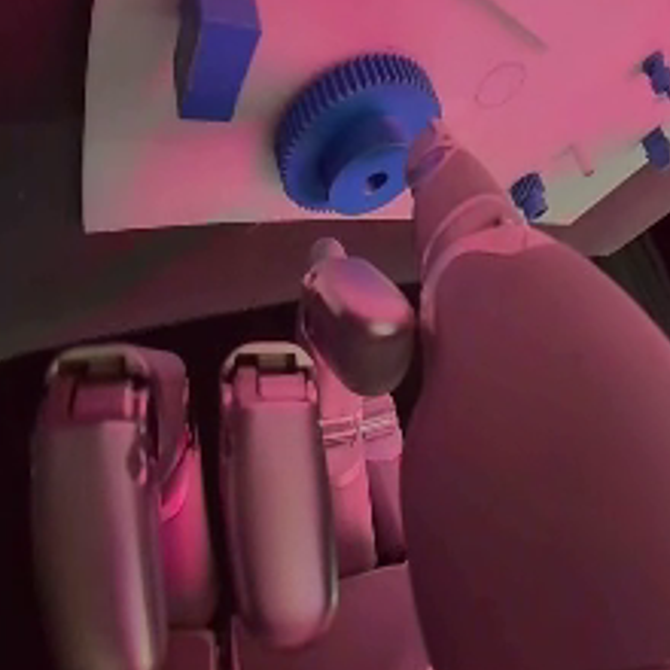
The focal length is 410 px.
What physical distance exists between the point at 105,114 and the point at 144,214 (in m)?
0.048

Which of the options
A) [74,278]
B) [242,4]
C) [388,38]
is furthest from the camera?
[74,278]

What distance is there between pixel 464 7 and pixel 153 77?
9.1 cm

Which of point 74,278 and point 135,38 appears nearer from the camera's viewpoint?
point 135,38

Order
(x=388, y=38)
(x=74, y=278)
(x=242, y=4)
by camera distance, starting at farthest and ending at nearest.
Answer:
(x=74, y=278) > (x=388, y=38) > (x=242, y=4)

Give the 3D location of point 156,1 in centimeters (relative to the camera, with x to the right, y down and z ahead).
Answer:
(-4.4, -6.0, 8.0)

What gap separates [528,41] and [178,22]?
0.119 m

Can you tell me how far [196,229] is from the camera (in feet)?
0.571

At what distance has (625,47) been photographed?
138mm

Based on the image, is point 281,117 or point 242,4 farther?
point 281,117

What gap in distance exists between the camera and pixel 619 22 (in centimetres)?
11.6

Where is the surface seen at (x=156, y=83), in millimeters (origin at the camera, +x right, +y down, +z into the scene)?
(-51, -53, 100)

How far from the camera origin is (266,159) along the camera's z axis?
0.146 meters

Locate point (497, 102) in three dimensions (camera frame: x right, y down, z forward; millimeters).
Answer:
(67, -81, 155)

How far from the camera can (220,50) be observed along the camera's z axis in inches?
2.88

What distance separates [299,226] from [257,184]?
0.164ft

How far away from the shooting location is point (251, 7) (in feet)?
0.238

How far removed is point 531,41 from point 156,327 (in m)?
0.225

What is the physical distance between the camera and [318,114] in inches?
4.58

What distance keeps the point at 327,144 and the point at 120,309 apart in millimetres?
137

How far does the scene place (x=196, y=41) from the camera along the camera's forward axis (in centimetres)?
7.1

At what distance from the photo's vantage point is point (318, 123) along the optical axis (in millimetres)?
119

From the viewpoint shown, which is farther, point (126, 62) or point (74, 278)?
point (74, 278)
